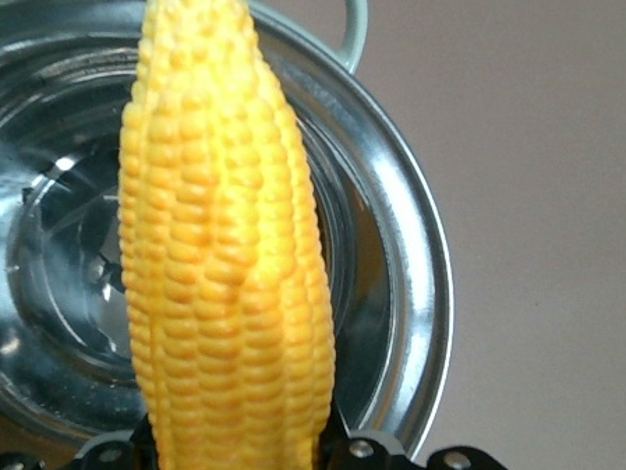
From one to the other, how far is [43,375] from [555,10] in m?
0.338

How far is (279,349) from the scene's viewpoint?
0.374 feet

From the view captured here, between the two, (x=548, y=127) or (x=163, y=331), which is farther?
(x=548, y=127)

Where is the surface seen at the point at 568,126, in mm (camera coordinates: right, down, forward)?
(160, -69, 342)

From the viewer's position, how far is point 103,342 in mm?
235

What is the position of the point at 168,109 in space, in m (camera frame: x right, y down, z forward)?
(-0.029, -0.025, 0.104)

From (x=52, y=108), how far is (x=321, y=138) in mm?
102

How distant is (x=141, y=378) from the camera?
118mm

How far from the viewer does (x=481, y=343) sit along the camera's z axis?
36.3 cm

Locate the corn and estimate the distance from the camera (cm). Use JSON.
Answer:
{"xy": [219, 218], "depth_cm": 10.6}

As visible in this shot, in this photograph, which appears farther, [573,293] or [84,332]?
[573,293]

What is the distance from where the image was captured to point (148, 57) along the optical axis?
10.7 cm

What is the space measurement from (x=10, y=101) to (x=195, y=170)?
124 mm

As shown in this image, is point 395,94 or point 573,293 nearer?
point 395,94

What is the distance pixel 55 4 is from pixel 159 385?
12.3cm

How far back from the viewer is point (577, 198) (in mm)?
354

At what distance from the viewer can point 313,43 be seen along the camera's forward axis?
0.168 meters

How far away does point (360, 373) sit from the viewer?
21.4 cm
